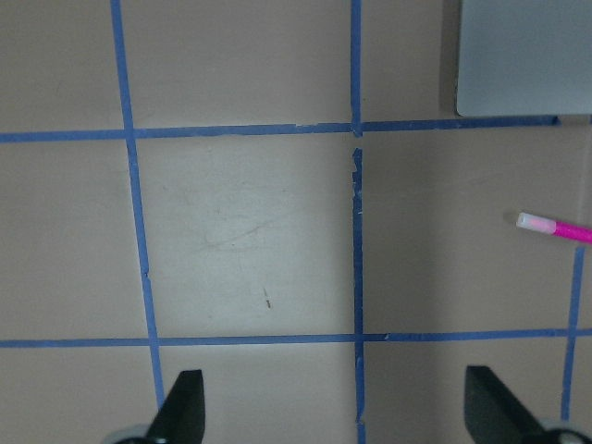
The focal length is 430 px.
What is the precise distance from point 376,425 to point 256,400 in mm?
148

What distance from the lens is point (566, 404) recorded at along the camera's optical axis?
0.506 m

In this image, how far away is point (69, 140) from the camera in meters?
0.459

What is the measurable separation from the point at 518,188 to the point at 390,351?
229mm

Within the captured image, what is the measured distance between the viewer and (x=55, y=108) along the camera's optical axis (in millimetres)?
453

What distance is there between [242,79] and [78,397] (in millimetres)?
430

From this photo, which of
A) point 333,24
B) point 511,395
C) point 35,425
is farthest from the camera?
point 35,425

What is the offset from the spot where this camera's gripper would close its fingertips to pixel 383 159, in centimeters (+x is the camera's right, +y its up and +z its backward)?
(7.7, 12.5, -29.2)

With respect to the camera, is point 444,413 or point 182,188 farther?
point 444,413

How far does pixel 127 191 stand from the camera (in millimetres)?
470

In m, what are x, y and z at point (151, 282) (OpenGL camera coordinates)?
(-0.169, -0.067, -0.492)

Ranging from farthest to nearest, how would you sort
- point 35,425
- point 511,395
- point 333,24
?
point 35,425 > point 333,24 > point 511,395

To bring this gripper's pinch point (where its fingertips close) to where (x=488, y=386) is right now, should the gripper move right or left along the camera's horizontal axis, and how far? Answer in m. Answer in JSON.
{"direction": "right", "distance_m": 0.045}

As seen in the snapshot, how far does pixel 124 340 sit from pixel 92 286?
0.075m

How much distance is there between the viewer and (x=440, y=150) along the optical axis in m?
0.448

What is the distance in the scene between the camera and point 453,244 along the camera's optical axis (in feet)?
1.539

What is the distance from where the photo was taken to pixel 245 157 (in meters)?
0.457

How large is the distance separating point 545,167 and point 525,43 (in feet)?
0.414

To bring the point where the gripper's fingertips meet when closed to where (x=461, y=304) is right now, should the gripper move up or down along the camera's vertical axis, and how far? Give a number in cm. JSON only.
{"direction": "down", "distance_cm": 3.4}

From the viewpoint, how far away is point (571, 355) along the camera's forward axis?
492mm

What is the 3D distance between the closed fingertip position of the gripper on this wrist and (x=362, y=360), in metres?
0.363

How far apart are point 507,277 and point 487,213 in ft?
0.256

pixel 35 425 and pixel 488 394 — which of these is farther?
pixel 35 425

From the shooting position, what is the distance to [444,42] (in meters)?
0.424

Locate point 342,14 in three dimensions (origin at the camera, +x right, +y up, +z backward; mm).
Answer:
(44, 206, -422)

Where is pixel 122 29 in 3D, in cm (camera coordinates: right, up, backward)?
(-17.8, 19.7, -43.3)
